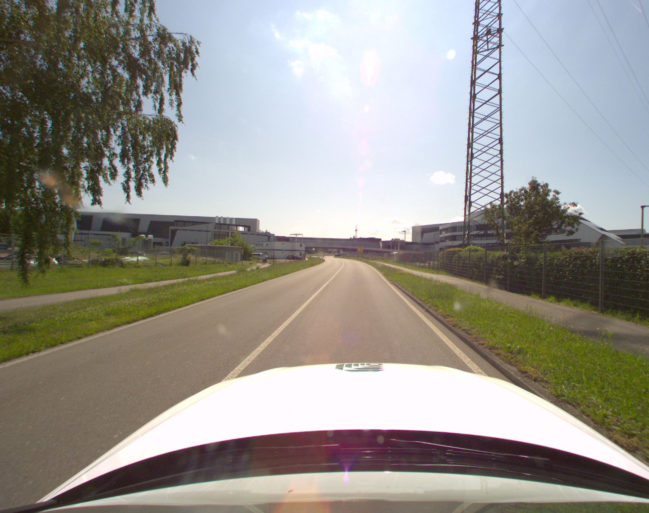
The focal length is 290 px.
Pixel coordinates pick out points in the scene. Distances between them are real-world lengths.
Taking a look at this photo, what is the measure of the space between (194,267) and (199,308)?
98.4ft

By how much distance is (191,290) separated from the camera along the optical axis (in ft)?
39.1

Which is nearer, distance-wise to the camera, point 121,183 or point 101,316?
point 101,316

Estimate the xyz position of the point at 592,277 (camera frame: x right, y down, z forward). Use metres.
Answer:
(8.17, 0.63, 8.02)

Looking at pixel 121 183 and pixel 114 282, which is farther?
pixel 114 282

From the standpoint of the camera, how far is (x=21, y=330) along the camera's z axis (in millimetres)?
6134

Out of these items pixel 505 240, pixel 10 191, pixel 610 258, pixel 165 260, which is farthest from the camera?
pixel 165 260

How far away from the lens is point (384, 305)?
859cm

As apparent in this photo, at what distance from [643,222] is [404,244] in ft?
84.6

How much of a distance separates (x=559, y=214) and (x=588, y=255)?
625 centimetres

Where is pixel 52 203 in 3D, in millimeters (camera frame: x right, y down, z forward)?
(-7948, -1549, 9555)

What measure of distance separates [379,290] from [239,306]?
576 cm

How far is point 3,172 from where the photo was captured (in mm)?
8085

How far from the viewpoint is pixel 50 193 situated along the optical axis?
930 cm

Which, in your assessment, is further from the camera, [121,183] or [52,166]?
[121,183]

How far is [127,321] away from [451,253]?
20555 mm

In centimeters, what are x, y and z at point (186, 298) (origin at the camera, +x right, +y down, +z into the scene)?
(-440, 135, 1001)

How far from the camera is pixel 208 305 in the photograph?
30.6 ft

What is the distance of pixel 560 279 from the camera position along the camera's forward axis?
9.45 meters

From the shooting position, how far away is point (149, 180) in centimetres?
1004

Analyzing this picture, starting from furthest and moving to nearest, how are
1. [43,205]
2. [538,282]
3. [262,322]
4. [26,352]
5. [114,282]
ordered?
[114,282] > [538,282] > [43,205] > [262,322] > [26,352]

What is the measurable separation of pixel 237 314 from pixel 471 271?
46.5ft

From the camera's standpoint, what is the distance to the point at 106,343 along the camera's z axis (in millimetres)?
5625
